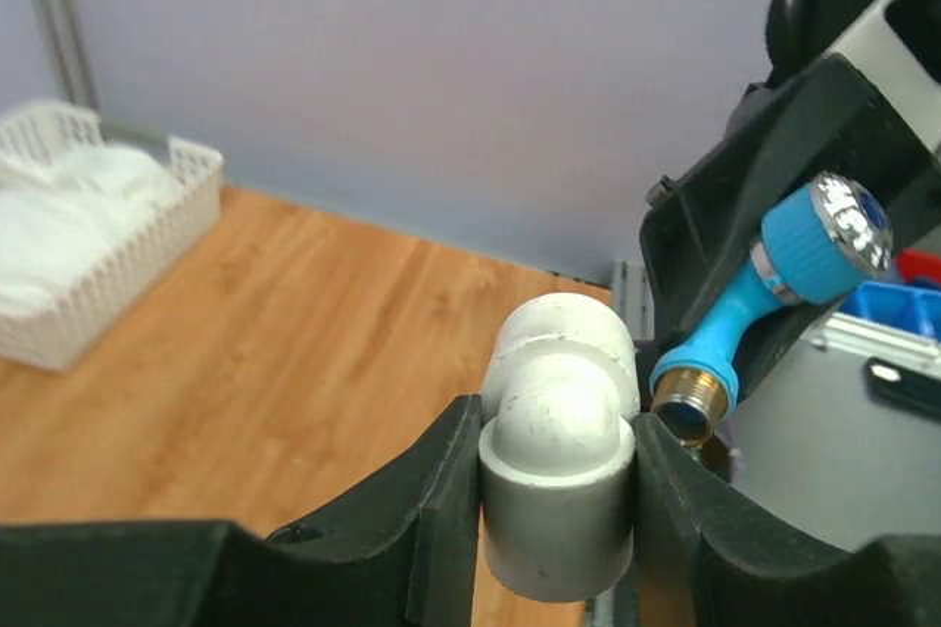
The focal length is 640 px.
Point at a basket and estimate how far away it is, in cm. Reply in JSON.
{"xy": [40, 130], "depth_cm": 69.0}
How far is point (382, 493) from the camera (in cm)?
9.0
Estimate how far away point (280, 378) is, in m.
0.618
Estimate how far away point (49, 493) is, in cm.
48.6
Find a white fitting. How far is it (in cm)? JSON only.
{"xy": [560, 392], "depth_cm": 12.7}
